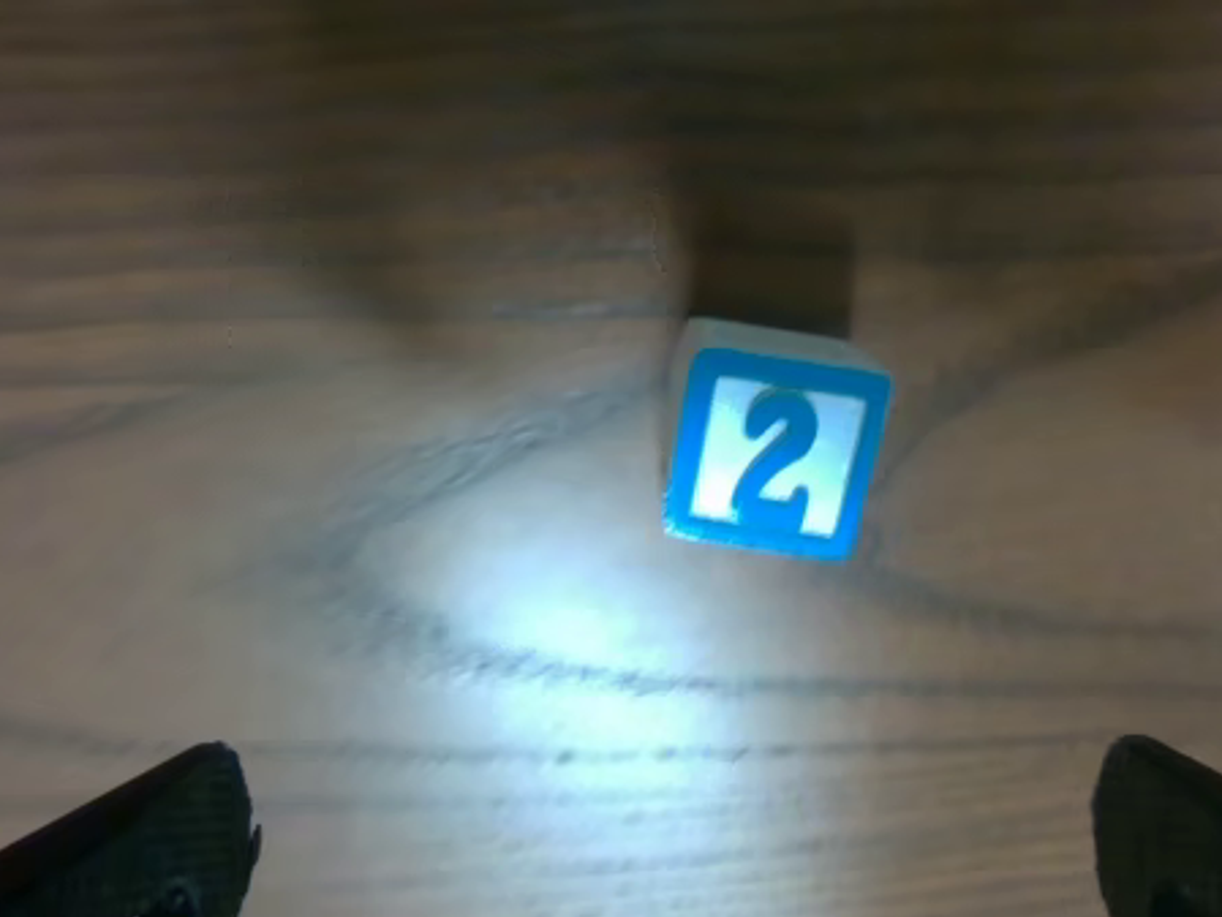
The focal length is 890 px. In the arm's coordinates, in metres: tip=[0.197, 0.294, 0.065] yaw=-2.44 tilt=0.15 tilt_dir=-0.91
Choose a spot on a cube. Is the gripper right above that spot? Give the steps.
Cube: at (779, 390)
Going straight down, the gripper lands at: (657, 557)
Offset right in the picture ≈ 0.017 m
Offset up in the picture ≈ 0.038 m
Picture right, in the arm's axes = (cos(yaw), sin(yaw)) = (cos(-2.44), sin(-2.44)) = (-0.764, -0.645)
Picture up, in the arm's axes = (-sin(yaw), cos(yaw)) = (0.645, -0.764)
Move = offset right * picture right + offset up * picture up = 0.017 * (-0.764, -0.645) + 0.038 * (0.645, -0.764) = (0.012, -0.040) m
Target = tip + move = (0.197, 0.294) + (0.012, -0.040) = (0.209, 0.254) m
Length of the move = sqrt(0.012^2 + (-0.040)^2) = 0.042 m
Lined up (within 0.02 m)? 0.042 >= 0.02, so no
